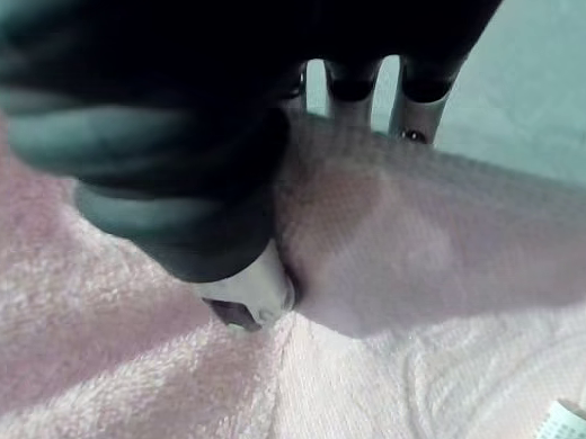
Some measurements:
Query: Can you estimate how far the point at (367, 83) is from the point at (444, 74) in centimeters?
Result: 2.6
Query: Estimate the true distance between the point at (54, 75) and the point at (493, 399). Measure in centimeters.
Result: 20.7
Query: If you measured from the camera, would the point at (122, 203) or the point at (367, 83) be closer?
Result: point at (122, 203)
